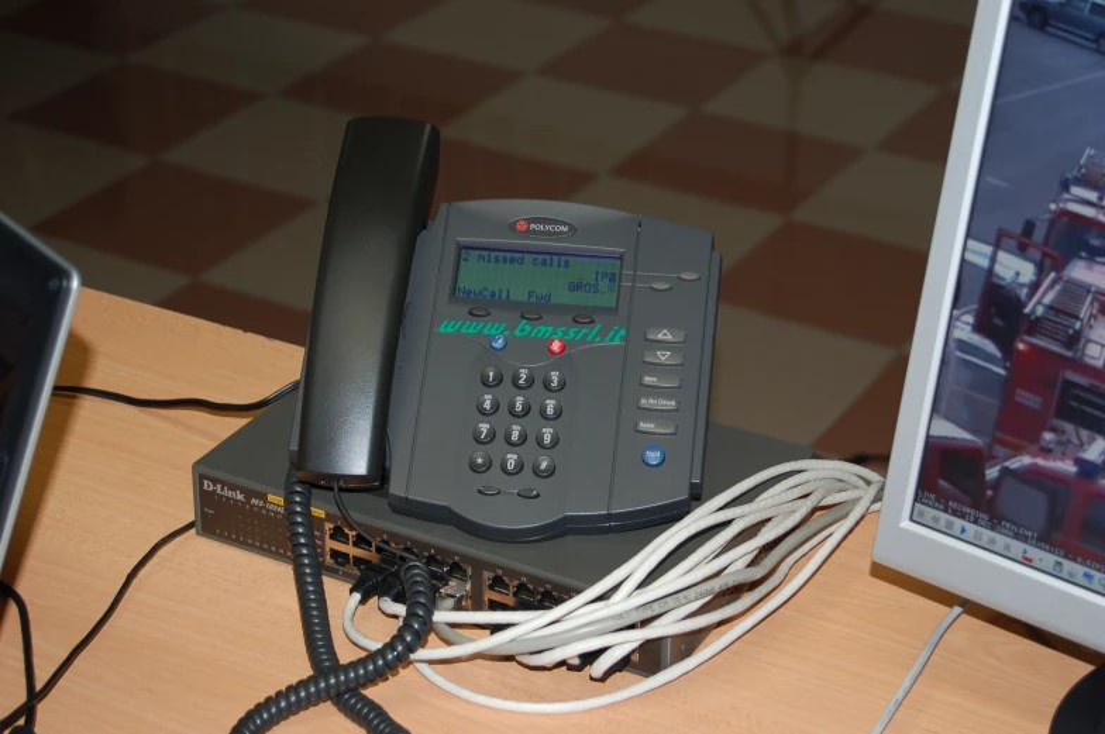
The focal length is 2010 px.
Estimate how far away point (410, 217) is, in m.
1.065
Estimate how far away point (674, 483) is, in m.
1.012
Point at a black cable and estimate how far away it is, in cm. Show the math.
Pixel: (178, 400)
Edge pixels: (54, 392), (293, 389)
Span in the image = √((293 - 54)² + (392 - 389)²) = 239 px
Physical span ≈ 14.2 cm
Depth = focal length · physical span / span in the image = 2010 · 14.2 / 239 = 119.4 cm
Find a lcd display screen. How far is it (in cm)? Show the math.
Pixel: (539, 276)
Edge pixels: (457, 272), (619, 282)
Span in the image = √((619 - 457)² + (282 - 272)²) = 162 px
Physical span ≈ 8.6 cm
Depth = focal length · physical span / span in the image = 2010 · 8.6 / 162 = 106.7 cm
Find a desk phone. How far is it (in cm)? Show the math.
Pixel: (502, 351)
Edge pixels: (320, 266), (705, 444)
Span in the image = √((705 - 320)² + (444 - 266)²) = 424 px
Physical span ≈ 21.9 cm
Depth = focal length · physical span / span in the image = 2010 · 21.9 / 424 = 103.8 cm
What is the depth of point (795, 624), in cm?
105.1
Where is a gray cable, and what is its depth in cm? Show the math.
Pixel: (667, 602)
Edge pixels: (451, 644), (857, 500)
Span in the image = √((857 - 451)² + (644 - 500)²) = 431 px
Physical span ≈ 21.6 cm
Depth = focal length · physical span / span in the image = 2010 · 21.6 / 431 = 100.7 cm
